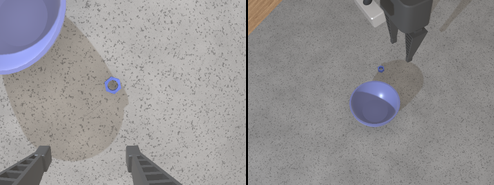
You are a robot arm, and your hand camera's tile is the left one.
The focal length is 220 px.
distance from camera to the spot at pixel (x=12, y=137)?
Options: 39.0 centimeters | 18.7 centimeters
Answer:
18.7 centimeters
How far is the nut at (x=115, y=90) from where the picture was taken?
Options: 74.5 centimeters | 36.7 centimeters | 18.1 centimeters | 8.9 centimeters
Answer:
18.1 centimeters
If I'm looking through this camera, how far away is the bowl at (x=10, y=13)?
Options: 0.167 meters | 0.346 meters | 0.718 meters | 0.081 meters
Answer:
0.167 meters
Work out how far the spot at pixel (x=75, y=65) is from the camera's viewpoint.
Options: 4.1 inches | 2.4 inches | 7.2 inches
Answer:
7.2 inches
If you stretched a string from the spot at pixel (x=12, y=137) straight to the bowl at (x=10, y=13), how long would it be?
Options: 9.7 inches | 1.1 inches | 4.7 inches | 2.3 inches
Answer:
4.7 inches
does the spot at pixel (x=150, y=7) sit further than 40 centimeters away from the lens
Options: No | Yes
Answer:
No
